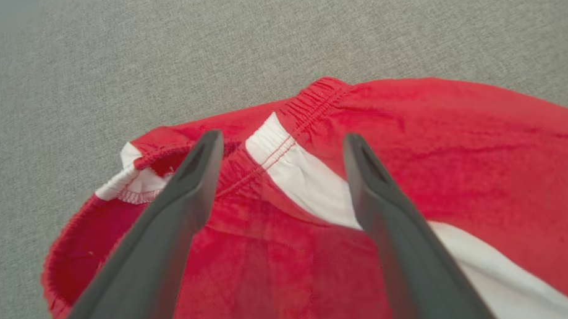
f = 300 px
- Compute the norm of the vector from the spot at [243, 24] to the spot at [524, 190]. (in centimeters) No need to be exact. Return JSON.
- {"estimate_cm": 19}
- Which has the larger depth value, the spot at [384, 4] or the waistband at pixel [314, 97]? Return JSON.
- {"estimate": "spot at [384, 4]"}
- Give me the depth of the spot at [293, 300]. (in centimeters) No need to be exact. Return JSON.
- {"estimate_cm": 15}
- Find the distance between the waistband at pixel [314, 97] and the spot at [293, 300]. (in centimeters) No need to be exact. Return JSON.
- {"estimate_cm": 10}
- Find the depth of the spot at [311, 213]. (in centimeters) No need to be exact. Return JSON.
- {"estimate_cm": 15}
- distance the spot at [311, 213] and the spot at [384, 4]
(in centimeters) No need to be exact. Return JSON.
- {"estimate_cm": 15}
